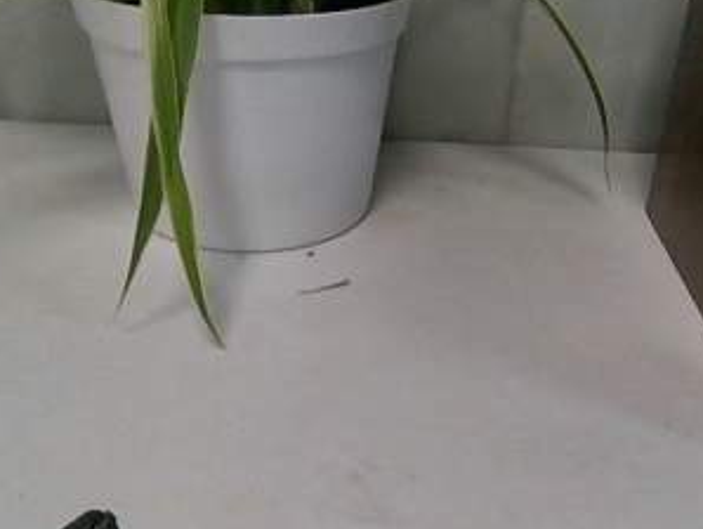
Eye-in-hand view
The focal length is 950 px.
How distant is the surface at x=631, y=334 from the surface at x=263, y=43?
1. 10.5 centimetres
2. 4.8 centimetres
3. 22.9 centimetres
3
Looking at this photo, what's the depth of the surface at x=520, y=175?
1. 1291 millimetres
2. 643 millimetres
2
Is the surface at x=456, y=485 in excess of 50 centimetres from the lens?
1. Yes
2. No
2
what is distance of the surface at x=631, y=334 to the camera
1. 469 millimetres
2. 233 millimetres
1
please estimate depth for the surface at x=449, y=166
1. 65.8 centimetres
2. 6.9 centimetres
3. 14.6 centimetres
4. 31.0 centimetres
1
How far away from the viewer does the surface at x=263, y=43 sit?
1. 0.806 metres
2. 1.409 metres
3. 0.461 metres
3
